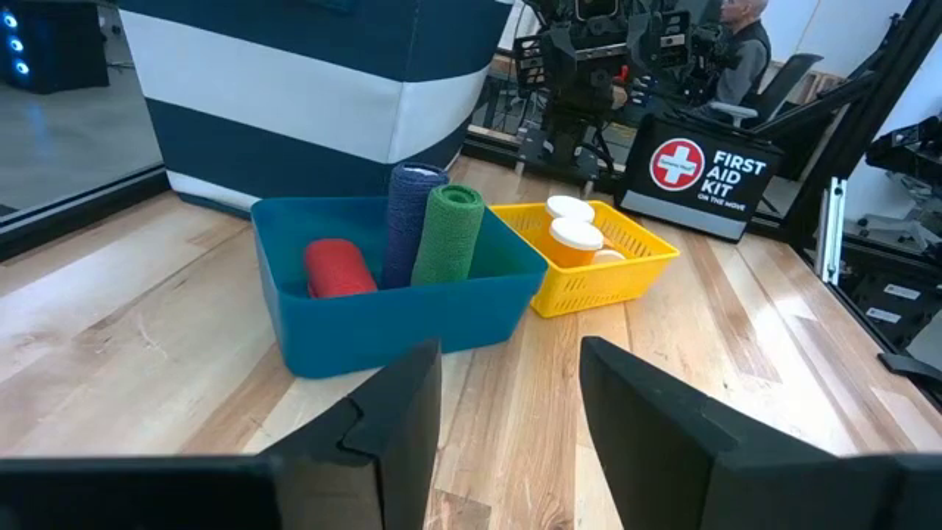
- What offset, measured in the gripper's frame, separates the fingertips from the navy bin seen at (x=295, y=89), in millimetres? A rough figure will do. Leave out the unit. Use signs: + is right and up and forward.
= [-147, 62, 289]
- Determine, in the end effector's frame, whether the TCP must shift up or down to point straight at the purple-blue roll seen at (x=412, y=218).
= down
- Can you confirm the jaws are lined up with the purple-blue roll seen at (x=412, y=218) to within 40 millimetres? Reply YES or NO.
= NO
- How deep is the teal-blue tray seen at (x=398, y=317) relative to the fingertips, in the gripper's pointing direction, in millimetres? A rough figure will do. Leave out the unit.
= 167
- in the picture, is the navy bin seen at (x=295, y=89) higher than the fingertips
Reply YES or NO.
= YES
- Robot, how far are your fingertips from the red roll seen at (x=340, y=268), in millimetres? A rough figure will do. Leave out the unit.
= 249
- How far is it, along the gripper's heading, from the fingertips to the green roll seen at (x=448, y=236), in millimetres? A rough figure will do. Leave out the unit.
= 204
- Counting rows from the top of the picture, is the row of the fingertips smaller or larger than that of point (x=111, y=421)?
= smaller
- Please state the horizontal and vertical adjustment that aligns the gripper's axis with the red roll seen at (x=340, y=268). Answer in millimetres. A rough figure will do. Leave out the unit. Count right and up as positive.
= [-104, -58]
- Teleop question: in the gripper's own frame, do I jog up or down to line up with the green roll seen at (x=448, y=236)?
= down
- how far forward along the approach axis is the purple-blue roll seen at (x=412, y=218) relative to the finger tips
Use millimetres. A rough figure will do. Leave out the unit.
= 233
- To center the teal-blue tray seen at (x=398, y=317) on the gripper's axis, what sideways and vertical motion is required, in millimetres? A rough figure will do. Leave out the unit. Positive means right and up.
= [-57, -71]
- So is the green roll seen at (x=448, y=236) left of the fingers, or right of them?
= left
